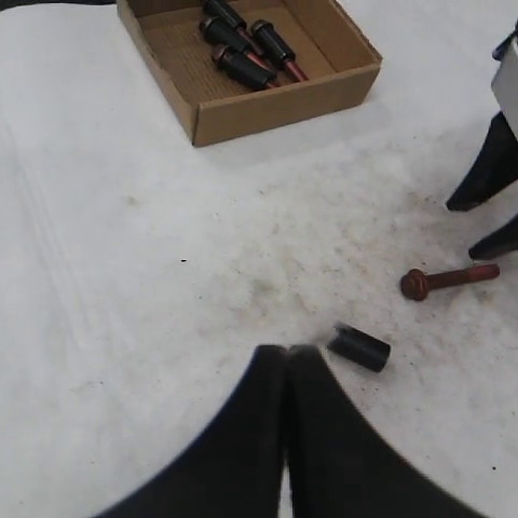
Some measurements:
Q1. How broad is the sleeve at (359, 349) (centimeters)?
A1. 1.8

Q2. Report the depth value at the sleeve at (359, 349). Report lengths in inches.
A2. 11.9

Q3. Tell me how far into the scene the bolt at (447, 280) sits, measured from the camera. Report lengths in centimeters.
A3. 34.5

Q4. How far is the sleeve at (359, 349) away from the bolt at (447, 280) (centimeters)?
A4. 8.4

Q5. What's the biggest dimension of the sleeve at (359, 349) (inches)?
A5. 1.3

